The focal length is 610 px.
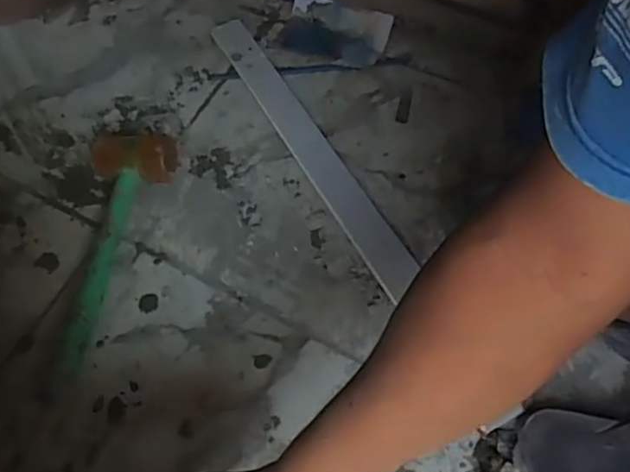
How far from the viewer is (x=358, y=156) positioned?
76.6cm

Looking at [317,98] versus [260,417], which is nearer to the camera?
[260,417]

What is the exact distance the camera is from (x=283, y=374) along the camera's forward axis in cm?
64.0

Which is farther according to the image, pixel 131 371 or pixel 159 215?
pixel 159 215

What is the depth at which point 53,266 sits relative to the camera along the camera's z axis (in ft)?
2.273

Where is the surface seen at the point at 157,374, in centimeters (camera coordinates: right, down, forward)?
(-16.3, 14.2, 63.5)

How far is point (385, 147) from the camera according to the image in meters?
0.773

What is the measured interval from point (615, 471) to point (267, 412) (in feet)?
1.048

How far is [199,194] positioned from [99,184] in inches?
5.07

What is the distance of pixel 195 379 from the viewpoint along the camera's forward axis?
0.633 m

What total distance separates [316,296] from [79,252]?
0.282 metres

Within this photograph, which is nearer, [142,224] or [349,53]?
[142,224]

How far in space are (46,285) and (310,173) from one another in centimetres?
33.6

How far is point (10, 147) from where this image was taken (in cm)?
78.0

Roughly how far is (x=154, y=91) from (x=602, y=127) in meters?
0.671

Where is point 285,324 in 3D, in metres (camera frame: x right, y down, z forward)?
(-0.033, 0.094, 0.664)

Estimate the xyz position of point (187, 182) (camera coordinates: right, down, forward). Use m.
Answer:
(-0.160, -0.067, 0.753)

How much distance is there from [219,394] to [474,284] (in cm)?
36.0

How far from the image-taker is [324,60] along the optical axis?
0.846 meters

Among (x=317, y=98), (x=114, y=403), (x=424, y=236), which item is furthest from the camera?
(x=317, y=98)

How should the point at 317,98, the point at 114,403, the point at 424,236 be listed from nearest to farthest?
the point at 114,403 → the point at 424,236 → the point at 317,98

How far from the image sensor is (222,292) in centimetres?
68.1

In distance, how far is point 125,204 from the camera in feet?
2.269
